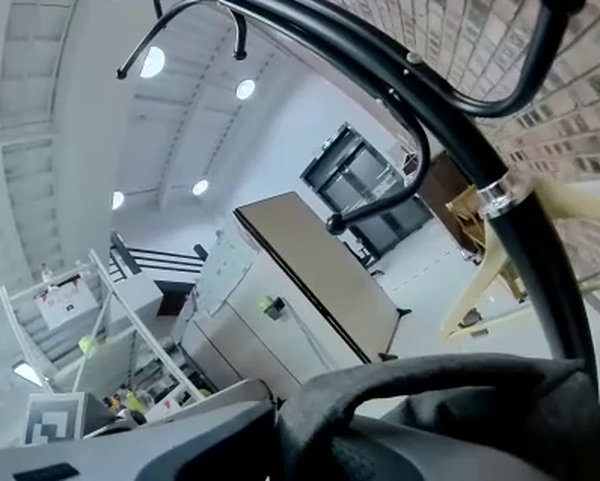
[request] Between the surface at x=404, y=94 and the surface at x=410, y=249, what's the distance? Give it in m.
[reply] It's about 4.30 m.
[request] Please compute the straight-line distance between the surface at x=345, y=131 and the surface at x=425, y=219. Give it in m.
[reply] The distance is about 2.52 m.
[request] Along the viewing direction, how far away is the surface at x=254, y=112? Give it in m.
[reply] Around 5.60 m.
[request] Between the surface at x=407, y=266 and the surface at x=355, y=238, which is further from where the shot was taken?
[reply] The surface at x=355, y=238 is the more distant one.
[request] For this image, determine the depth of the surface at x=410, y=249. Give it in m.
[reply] I'd say 3.99 m.
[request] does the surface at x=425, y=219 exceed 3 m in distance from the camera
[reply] Yes.
